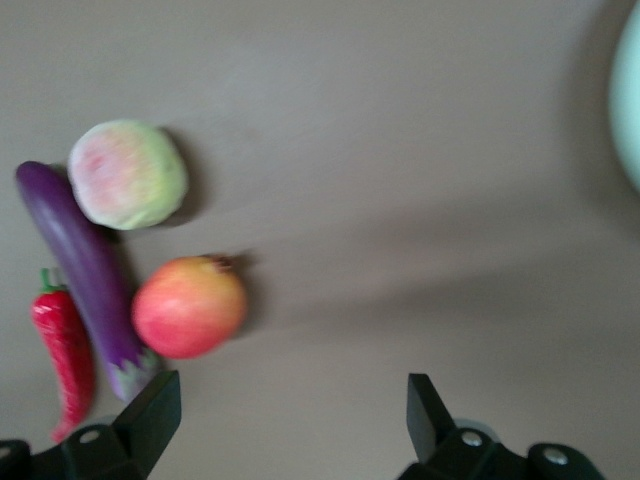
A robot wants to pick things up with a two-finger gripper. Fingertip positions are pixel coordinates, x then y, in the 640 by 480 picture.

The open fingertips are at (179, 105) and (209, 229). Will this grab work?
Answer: No

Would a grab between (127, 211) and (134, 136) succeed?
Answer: No

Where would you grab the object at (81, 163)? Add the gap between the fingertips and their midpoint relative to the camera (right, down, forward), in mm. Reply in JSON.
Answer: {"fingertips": [[122, 232], [140, 112]], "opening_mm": 90, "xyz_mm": [-141, -49, 283]}

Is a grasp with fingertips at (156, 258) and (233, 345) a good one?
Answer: Yes

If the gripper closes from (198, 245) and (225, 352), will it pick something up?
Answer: Yes

